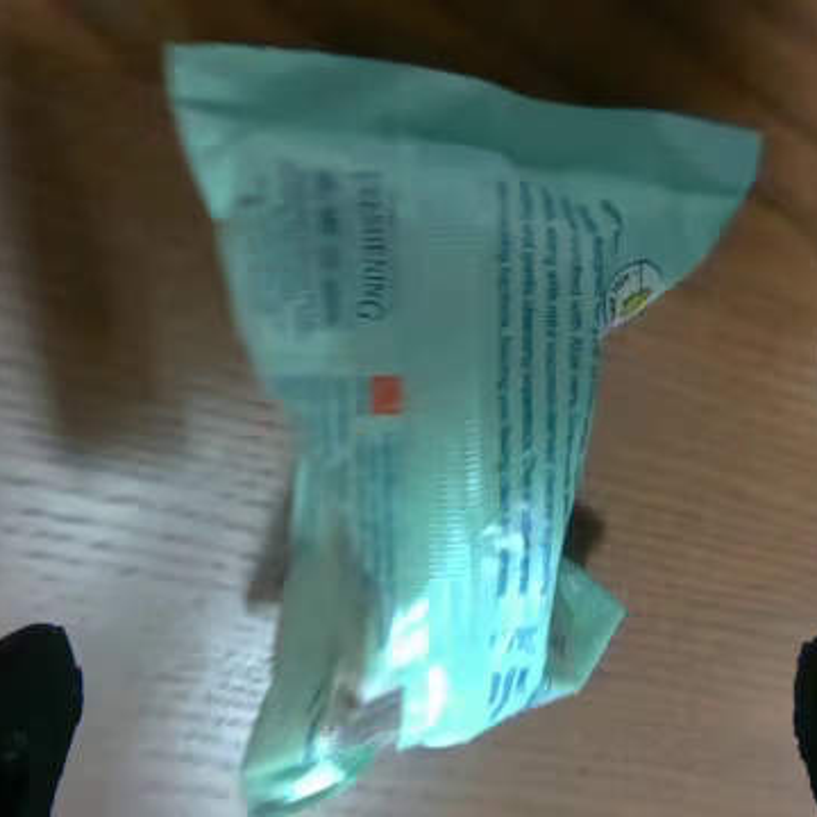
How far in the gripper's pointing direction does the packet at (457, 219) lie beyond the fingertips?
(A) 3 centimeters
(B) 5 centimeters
A
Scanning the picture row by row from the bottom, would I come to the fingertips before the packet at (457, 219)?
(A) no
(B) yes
B
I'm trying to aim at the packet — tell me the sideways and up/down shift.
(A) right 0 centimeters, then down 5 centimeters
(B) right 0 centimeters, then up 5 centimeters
B
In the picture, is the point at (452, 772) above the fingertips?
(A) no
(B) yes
A
